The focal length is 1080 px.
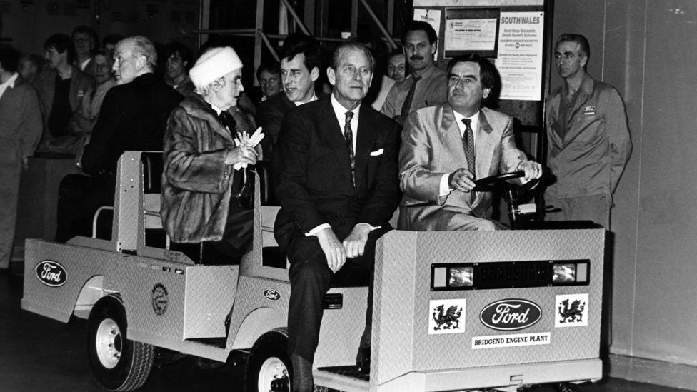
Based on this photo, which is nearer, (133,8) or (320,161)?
(320,161)

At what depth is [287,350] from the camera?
5070 mm

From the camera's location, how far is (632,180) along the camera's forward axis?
702 centimetres

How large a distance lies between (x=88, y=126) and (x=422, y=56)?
3.39 meters

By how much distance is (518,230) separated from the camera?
4.87 metres

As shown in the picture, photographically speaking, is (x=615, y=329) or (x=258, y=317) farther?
(x=615, y=329)

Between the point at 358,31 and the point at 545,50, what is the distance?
6734 mm

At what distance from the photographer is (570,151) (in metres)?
7.08

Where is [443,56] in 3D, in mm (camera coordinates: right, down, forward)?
(657, -971, 7504)

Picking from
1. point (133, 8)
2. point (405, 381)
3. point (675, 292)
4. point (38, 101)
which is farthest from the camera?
point (133, 8)

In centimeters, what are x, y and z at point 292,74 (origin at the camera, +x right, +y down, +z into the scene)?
(-33, -73, 646)

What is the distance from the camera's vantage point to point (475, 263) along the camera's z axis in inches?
187

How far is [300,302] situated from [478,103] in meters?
1.40

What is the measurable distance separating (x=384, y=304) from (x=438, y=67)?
3.21m

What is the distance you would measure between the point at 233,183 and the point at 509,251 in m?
1.70

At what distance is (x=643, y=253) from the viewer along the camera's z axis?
693 cm

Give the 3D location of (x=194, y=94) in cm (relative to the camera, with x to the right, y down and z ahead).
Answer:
(-86, -56, 602)

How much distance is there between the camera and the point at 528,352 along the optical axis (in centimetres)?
493

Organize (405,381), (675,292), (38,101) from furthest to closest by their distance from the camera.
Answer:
1. (38,101)
2. (675,292)
3. (405,381)

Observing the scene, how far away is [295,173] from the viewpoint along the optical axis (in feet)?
17.3

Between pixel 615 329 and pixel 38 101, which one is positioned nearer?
pixel 615 329

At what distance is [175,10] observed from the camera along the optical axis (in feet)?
51.7

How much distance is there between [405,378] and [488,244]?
27.5 inches
